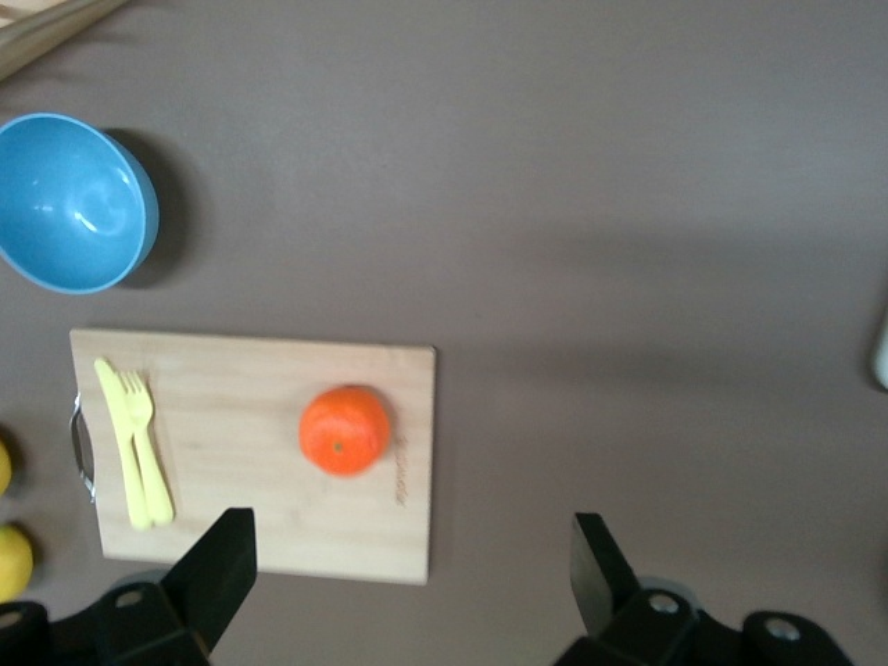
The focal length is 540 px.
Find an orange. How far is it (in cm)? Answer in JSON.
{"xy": [343, 423], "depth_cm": 43.4}
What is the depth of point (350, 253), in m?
0.462
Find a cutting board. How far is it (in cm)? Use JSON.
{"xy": [232, 396], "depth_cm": 49.0}
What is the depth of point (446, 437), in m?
0.503
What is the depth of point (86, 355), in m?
0.488
